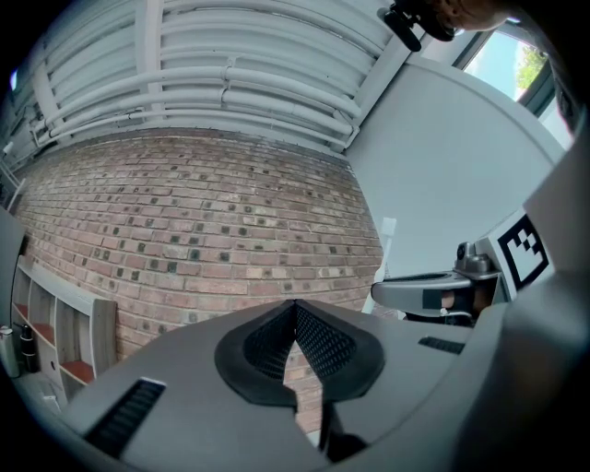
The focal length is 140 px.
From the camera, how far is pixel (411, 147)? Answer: Somewhere near 67.0 cm.
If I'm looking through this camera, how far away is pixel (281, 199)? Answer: Close to 72.3 cm.
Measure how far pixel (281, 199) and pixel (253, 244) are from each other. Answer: Looks like 29.7 cm.
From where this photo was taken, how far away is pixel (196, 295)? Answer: About 41.2 cm from the camera.
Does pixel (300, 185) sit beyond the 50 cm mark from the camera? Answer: Yes
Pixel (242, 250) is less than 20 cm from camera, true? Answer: No
